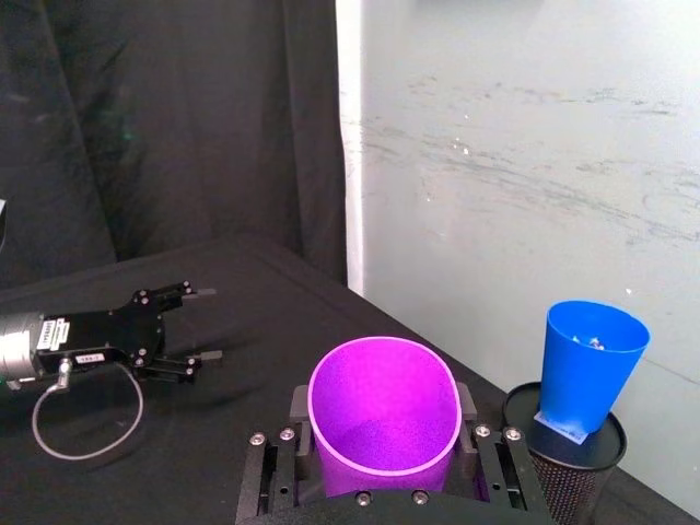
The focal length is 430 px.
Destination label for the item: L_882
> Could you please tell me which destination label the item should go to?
The item should go to the destination labelled L_882.
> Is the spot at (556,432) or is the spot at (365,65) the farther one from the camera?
spot at (365,65)
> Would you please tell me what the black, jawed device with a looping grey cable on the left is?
A robot gripper
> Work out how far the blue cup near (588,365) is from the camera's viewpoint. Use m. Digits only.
0.277
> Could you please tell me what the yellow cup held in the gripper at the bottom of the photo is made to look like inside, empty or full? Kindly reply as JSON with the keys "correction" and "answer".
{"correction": "The cup held in the gripper is purple, not yellow.", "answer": "It looks empty."}
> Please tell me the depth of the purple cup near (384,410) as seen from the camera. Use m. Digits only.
0.173
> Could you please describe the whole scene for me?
A gripper at the bottom of the view holds a purple cup above a surface covered in black cloth. To the right, a blue cup stands on a dark, round, upturned container beside a scuffed pale wall. Another robot gripper reaches in from the left, in front of a black curtain.
